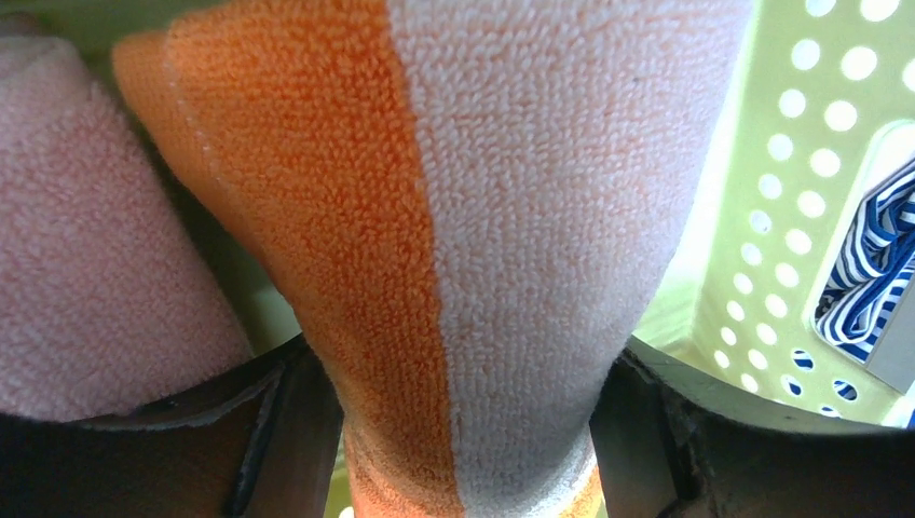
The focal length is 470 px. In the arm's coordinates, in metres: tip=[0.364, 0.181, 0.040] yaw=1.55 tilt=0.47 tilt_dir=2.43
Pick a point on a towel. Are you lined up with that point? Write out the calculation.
Towel: pixel (439, 150)
Spot straight below the gripper: (465, 319)
Offset right in the picture ≈ -0.025 m
Offset up in the picture ≈ 0.075 m
Picture right, in the arm's axes = (cos(yaw), sin(yaw)) = (cos(1.55), sin(1.55)) = (0.021, 1.000)
Picture up, in the arm's axes = (-sin(yaw), cos(yaw)) = (-1.000, 0.021)
Move = offset right × picture right + offset up × picture up = -0.025 × (0.021, 1.000) + 0.075 × (-1.000, 0.021) = (-0.076, -0.023) m
Goal = tip + move = (0.364, 0.181) + (-0.076, -0.023) = (0.288, 0.158) m
Distance to move = √((-0.076)² + (-0.023)²) = 0.079 m
Lined up (within 0.02 m)? 0.079 ≥ 0.02, so no
